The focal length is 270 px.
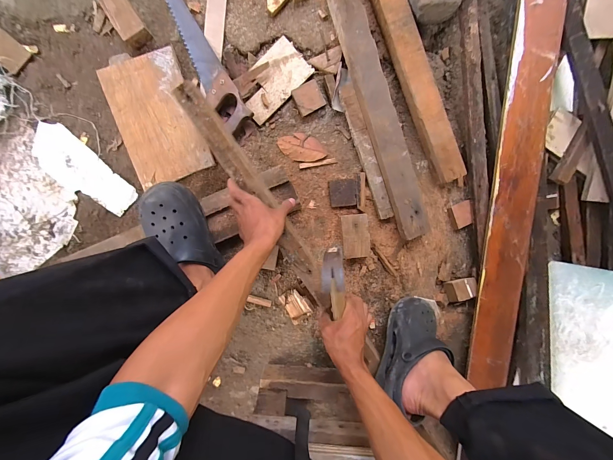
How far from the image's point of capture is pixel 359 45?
1.795 feet

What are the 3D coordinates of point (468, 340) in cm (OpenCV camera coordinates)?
(39.7, 27.2, 66.0)

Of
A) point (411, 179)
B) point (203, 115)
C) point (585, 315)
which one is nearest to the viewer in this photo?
point (203, 115)

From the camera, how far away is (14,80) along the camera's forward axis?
1.873 feet

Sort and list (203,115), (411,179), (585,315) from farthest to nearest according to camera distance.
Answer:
(585,315), (411,179), (203,115)

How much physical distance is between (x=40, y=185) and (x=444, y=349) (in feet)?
3.03

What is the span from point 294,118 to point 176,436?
0.60 metres

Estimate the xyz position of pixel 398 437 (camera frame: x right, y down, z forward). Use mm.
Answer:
(115, 259, 336)

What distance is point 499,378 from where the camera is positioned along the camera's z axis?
631 millimetres

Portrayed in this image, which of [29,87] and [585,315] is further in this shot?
[585,315]

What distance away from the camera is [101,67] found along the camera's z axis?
58.8 cm

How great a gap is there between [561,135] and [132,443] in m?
0.90

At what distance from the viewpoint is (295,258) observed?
526 millimetres

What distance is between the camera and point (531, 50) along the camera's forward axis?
539 millimetres

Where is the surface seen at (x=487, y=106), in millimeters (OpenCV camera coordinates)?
(411, -281, 612)

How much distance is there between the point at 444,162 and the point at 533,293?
360mm

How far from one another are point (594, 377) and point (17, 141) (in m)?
1.45

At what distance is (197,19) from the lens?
58.0 centimetres

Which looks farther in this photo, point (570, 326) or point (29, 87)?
point (570, 326)

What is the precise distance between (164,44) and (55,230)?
1.579 feet

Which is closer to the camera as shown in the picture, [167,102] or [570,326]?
[167,102]

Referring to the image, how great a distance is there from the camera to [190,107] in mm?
478

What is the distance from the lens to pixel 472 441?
0.38m
